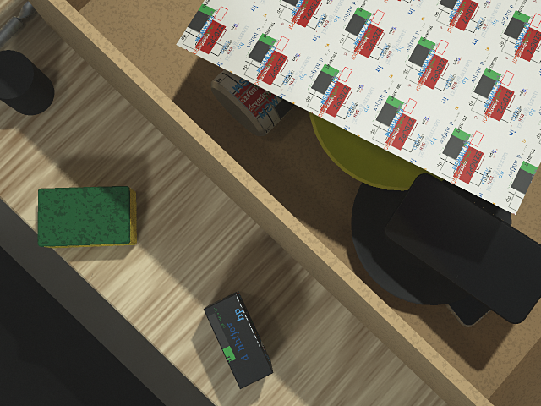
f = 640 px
### How far is the sponge at 87,216 from where the picture was taken? Give it in cm. Reply in plain English.
About 62.0cm.

### Is the cylinder at 18,82 less than 110cm away from where the picture was taken?
yes

### Estimate depth: the spot at 270,163. Give it in cm. Reply in plain English.
It's about 66.9cm away.

### Please report the distance between the lens and the box at 238,339. Give it in cm. Reply in plain English.
That's 57.4cm.

### Check whether the distance from the camera to the spot at 31,30 exceeds 45cm.
yes

### How much deeper does the spot at 185,290 sit in the image than the spot at 431,57? Give it in cm. Reply in plain English.
The spot at 185,290 is 15.0cm farther back.

